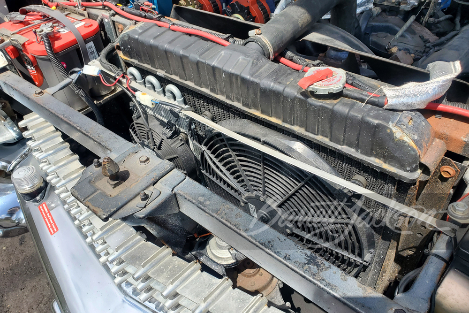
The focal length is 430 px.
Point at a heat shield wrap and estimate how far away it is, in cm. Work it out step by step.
Location: (424, 88)
Edge pixels: (384, 108), (461, 67)
Size in pixels = sqrt((461 - 384)**2 + (108 - 67)**2) = 87 px
Real size ~ 13.4 cm
Distance from the camera = focal length * real size / size in pixels = 430 * 13.4 / 87 = 66.2 cm
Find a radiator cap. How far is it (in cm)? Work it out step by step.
Location: (328, 82)
Edge pixels: (304, 76), (346, 80)
Size in pixels = sqrt((346 - 304)**2 + (80 - 76)**2) = 42 px
Real size ~ 6.8 cm
Distance from the camera = focal length * real size / size in pixels = 430 * 6.8 / 42 = 69.6 cm
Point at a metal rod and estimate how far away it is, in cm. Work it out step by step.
Location: (329, 177)
Edge pixels: (183, 111), (455, 232)
Size in pixels = sqrt((455 - 183)**2 + (232 - 111)**2) = 298 px
Real size ~ 47.8 cm
Distance from the camera = focal length * real size / size in pixels = 430 * 47.8 / 298 = 69.0 cm
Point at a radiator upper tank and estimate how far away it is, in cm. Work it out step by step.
Location: (285, 100)
Edge pixels: (121, 34), (438, 159)
Size in pixels = sqrt((438 - 121)**2 + (159 - 34)**2) = 341 px
Real size ~ 60.6 cm
Distance from the camera = focal length * real size / size in pixels = 430 * 60.6 / 341 = 76.4 cm
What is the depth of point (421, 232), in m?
0.796
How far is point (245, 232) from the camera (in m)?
0.693
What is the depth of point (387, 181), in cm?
70.9
